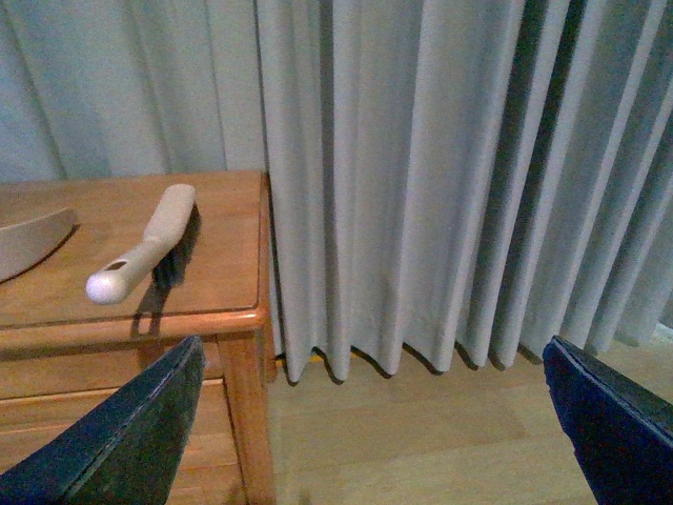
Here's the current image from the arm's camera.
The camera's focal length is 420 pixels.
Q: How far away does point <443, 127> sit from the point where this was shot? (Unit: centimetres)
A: About 73.8 centimetres.
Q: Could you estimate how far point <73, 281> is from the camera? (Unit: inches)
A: About 16.7 inches.
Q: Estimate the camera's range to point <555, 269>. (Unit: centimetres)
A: About 94.2 centimetres.
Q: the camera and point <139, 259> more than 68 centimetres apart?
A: No.
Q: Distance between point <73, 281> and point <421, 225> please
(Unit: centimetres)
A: About 60.3 centimetres.
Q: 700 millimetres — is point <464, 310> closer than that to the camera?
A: No.
